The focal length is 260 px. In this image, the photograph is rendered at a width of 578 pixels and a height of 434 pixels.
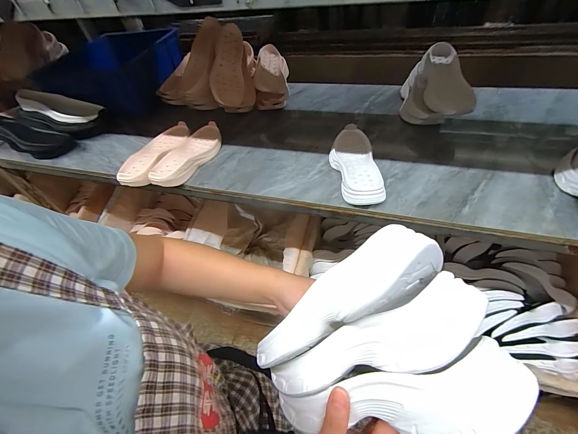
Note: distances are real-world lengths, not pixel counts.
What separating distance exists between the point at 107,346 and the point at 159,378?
50mm

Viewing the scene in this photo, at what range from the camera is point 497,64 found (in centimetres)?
129.5

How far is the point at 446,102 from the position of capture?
707mm

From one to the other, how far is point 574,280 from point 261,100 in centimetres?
123.6

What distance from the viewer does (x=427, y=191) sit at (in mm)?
590

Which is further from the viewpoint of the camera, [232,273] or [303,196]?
[303,196]

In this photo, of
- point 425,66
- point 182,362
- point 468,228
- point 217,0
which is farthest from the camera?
point 425,66

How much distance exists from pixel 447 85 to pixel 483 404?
31.17 inches

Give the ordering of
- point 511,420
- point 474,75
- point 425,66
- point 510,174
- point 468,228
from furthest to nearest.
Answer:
point 474,75
point 425,66
point 510,174
point 468,228
point 511,420

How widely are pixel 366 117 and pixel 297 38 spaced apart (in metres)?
1.56

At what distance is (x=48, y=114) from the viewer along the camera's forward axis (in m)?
0.87

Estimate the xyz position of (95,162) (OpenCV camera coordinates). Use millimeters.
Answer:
(-595, -166, 813)

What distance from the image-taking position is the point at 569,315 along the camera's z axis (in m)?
0.85

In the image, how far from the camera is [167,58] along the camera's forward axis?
106.9cm

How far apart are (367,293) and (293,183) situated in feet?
1.55

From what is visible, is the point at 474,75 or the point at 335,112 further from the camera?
the point at 474,75

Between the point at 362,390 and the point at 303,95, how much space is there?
3.176 feet

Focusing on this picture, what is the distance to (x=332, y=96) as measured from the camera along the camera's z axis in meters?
0.97

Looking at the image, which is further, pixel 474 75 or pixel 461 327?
pixel 474 75

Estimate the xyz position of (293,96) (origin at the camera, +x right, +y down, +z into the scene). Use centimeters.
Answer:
(1.7, -45.3, 99.2)

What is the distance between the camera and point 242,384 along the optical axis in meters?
0.44

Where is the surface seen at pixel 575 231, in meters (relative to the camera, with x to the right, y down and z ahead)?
(0.528, 0.027, 0.488)

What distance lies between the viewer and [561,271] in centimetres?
95.6
